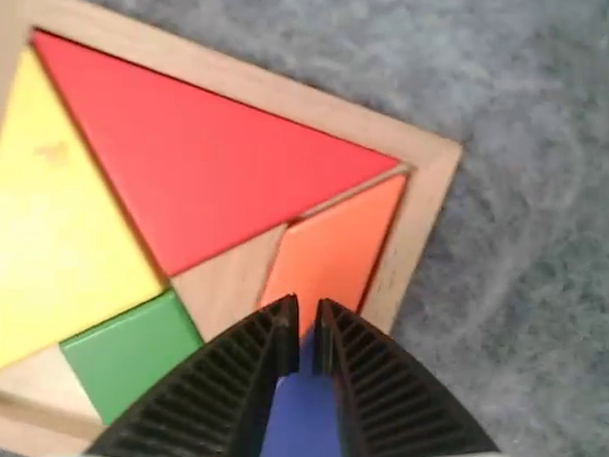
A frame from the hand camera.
The red triangle seen at (213, 177) is at a depth of 0.129 m.
Along the camera's viewing axis, pixel (319, 254) is 0.135 m out.
The square wooden tray seen at (405, 244) lies at roughly 0.136 m from the camera.
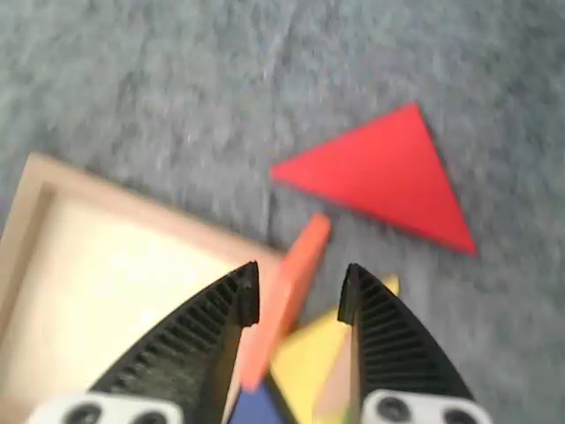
The red triangle seen at (380, 181) is at a depth of 0.180 m.
Along the camera's viewing axis, pixel (546, 101) is 0.177 m out.
Pixel (509, 380) lies at roughly 0.187 m from the camera.
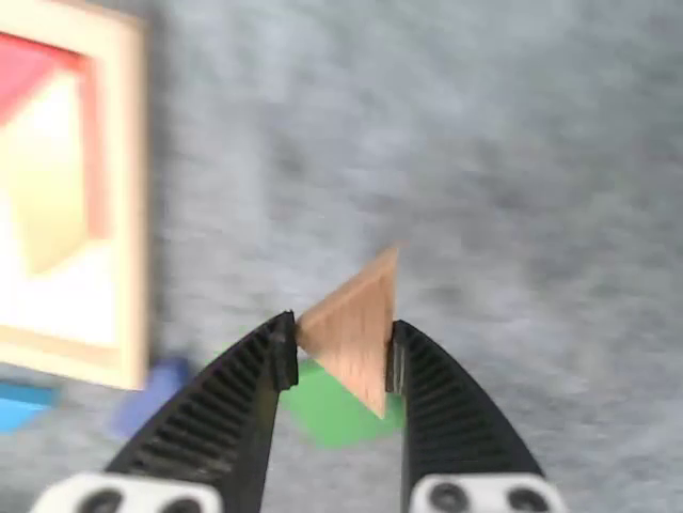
Pixel (91, 377) is at a depth of 0.167 m.
Along the camera's viewing axis, pixel (220, 342) is 0.170 m out.
Pixel (514, 36) lies at roughly 0.114 m from the camera.
